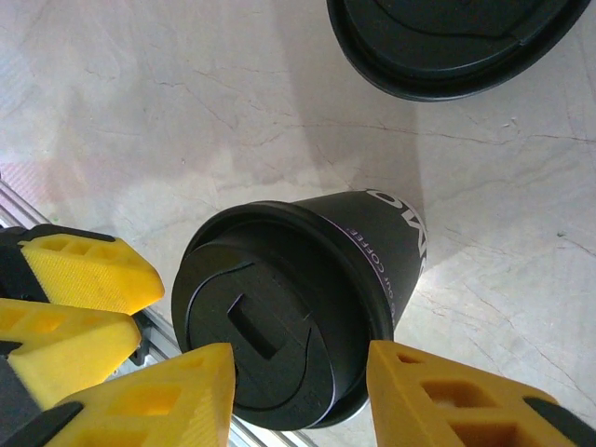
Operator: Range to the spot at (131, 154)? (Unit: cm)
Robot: 34.2 centimetres, roughly.
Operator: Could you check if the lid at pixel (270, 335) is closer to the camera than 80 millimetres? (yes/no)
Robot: no
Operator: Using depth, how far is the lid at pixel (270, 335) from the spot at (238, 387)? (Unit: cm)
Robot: It's about 2.9 centimetres.
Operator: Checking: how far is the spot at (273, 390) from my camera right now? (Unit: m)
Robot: I'd say 0.118 metres.
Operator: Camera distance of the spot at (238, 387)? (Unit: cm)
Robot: 12.7 centimetres.
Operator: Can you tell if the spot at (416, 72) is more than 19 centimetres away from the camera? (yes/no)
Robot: no
